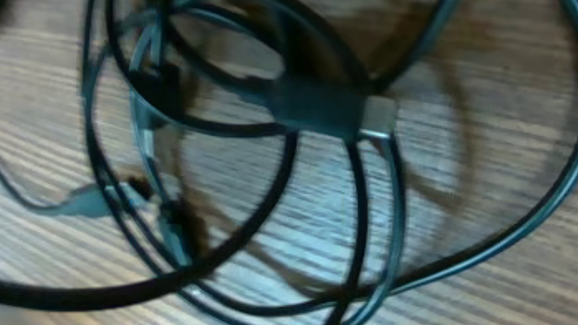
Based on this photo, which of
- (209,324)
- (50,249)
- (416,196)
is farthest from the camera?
(50,249)

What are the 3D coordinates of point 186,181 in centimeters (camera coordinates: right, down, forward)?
(-3.5, 0.7, 18.2)

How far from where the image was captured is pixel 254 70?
14.8 centimetres

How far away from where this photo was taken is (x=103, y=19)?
17.4 cm

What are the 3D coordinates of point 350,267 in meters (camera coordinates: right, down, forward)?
(0.017, 0.030, 0.153)

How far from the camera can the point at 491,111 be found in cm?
11.5

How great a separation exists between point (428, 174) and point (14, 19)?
0.171 meters

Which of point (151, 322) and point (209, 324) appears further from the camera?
point (151, 322)

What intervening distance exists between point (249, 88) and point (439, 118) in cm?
5.0

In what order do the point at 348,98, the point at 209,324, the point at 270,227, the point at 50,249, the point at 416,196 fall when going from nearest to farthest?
the point at 348,98 → the point at 416,196 → the point at 270,227 → the point at 209,324 → the point at 50,249

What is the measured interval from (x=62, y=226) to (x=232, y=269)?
105 millimetres

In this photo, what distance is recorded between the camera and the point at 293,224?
0.160 meters

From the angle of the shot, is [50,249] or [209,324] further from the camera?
[50,249]

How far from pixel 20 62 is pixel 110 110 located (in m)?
0.054

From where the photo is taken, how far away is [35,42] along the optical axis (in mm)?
205

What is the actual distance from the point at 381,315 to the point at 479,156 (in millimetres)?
58

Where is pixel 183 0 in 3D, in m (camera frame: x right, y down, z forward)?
(-0.029, -0.044, 0.147)

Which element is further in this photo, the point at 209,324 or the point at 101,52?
the point at 209,324

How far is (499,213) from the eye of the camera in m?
0.122

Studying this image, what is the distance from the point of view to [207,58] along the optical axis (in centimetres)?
15.6

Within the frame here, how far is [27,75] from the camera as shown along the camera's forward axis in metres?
0.216

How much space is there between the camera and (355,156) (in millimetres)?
135

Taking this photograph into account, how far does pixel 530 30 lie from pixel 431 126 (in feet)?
0.096
